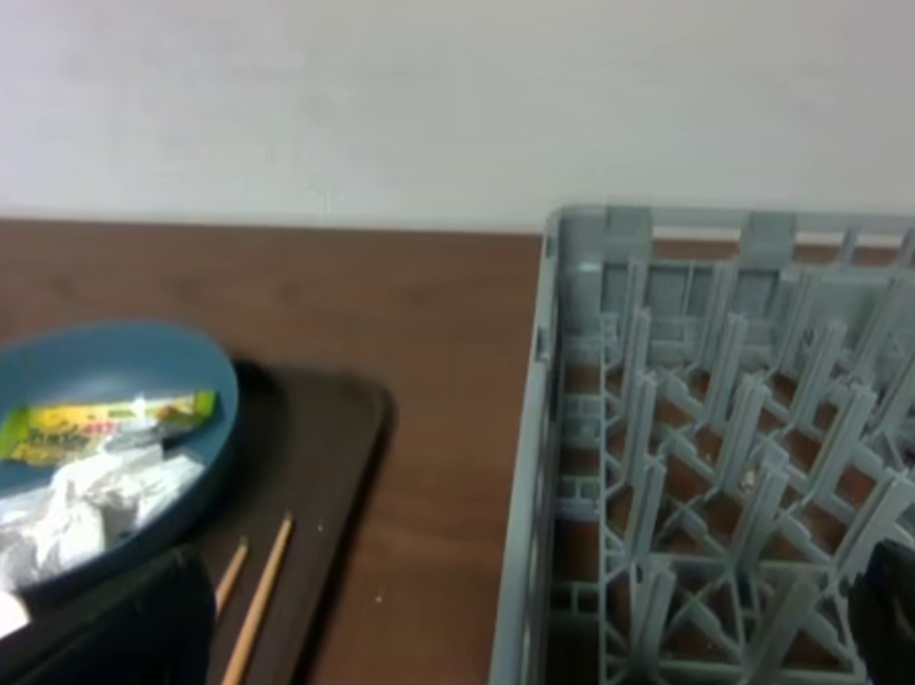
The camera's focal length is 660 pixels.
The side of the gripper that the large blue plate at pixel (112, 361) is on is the left.
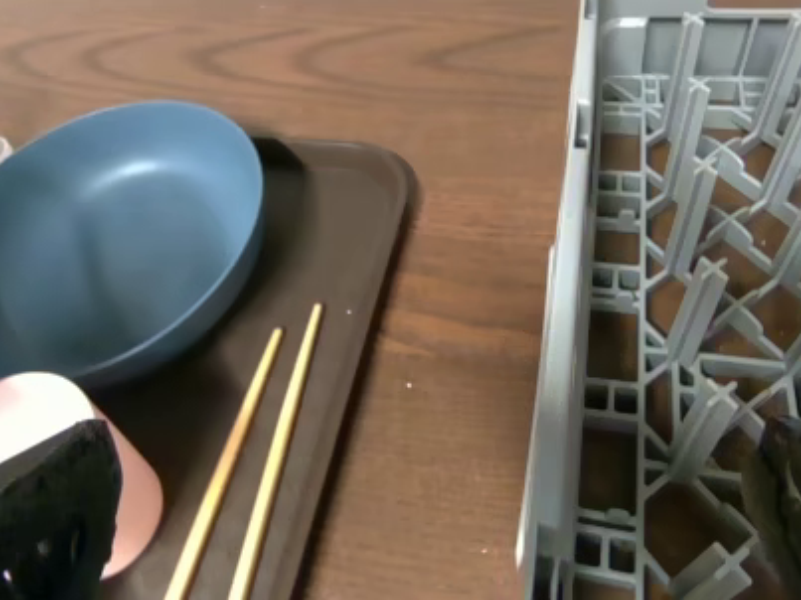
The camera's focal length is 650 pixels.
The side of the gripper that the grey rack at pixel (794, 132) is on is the right.
